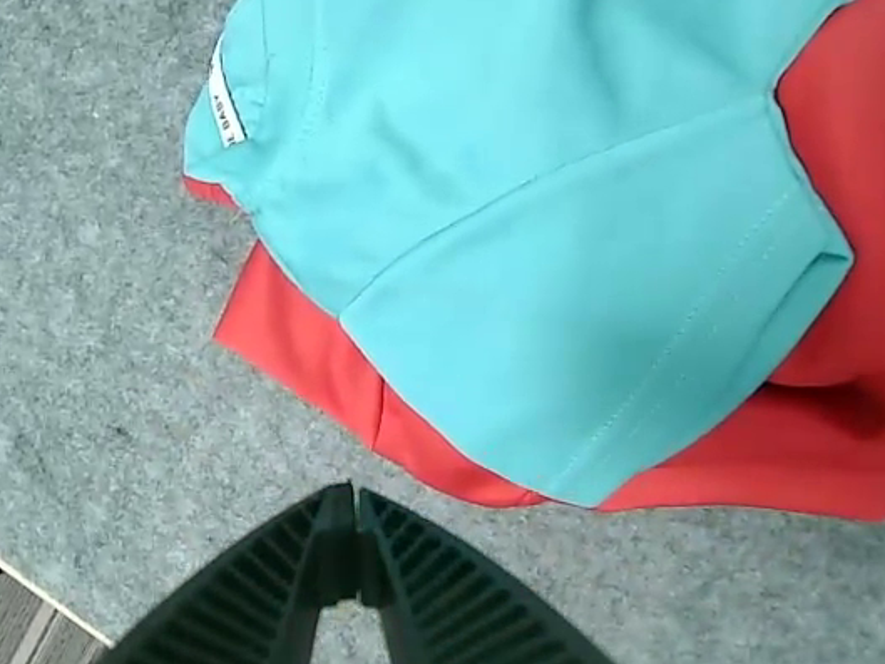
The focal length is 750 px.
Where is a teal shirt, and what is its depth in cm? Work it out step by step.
Position in the image: (534, 183)
Edge pixels: (263, 239), (844, 239)
Span in the image = 844 − 263 = 581 px
Real span ≈ 16.1 cm
Distance from the camera = focal length × real span ÷ span in the image = 750 × 16.1 ÷ 581 = 20.8 cm
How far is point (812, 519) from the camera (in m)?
0.251
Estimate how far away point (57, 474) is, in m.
0.308
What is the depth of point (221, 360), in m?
0.293
